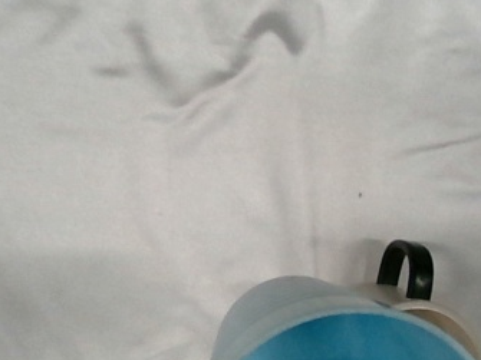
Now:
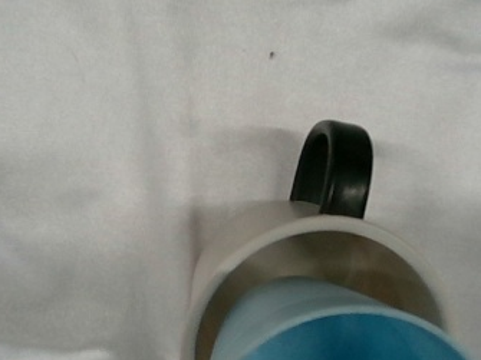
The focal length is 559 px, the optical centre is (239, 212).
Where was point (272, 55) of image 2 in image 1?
[360, 195]
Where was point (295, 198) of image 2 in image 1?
[380, 282]
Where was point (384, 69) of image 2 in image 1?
[428, 199]
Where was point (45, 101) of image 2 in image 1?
[225, 230]
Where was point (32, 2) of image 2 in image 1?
[217, 172]
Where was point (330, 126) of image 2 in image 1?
[405, 245]
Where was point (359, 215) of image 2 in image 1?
[427, 298]
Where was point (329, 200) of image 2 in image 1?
[411, 290]
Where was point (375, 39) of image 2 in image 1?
[421, 181]
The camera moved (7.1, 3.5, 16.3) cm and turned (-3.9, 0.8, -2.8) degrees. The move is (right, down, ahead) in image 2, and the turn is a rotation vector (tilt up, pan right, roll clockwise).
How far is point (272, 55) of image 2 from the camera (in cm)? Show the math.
Match in image 1: (360, 195)
Lens distortion: small
Corrected for the turn = (360, 195) rotated by (3.9, -0.8, 2.8) degrees = (354, 163)
Shift in y = 163 - 55 = 108 px
Pixels from centre = 163 - 212 = -49 px
Depth = (focal length * move down - pixels from centre * move ahead) / shift = (559 * 3.5 - (-49) * 16.3) / 108 = (1956.5 - (-798.7)) / 108 = 2755.2 / 108 = 25.5 cm
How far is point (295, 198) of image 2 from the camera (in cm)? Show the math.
Match in image 1: (380, 282)
Lens distortion: small
Corrected for the turn = (380, 282) rotated by (3.9, -0.8, 2.8) degrees = (368, 250)
Shift in x = 368 - 295 = 73 px
Pixels from centre = 368 - 239 = 129 px
Depth = (focal length * move right - pixels from centre * move ahead) / shift = (559 * 7.1 - 129 * 16.3) / 73 = (3968.9 - 2102.7) / 73 = 1866.2 / 73 = 25.6 cm
